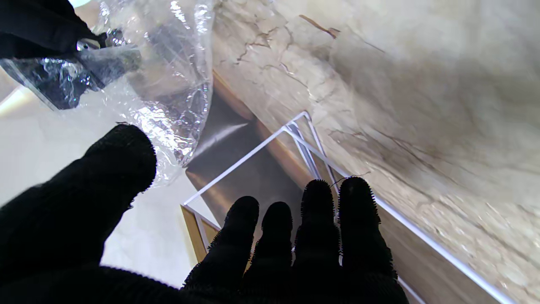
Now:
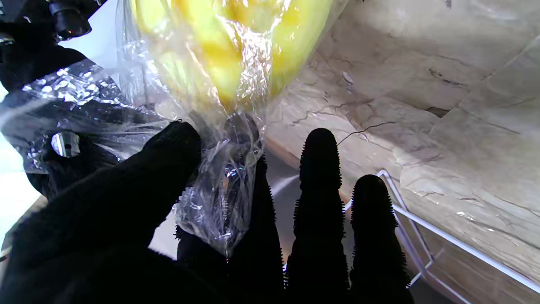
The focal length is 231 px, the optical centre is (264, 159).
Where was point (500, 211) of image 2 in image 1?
[377, 144]
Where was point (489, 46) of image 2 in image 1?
out of view
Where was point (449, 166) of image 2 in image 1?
[344, 98]
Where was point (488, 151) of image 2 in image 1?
[366, 76]
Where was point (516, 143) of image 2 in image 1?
[383, 64]
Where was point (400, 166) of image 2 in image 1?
[314, 105]
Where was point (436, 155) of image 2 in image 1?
[335, 87]
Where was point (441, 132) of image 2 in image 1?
[335, 58]
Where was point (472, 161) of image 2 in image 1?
[357, 90]
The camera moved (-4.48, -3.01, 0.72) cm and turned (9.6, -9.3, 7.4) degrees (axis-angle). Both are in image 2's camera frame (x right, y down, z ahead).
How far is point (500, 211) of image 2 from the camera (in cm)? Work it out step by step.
In image 1: (377, 144)
Lens distortion: too large to triangulate
Depth ≈ 14.8 cm
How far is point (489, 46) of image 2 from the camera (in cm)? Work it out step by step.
In image 1: out of view, so can't triangulate
Depth ≈ 8.8 cm
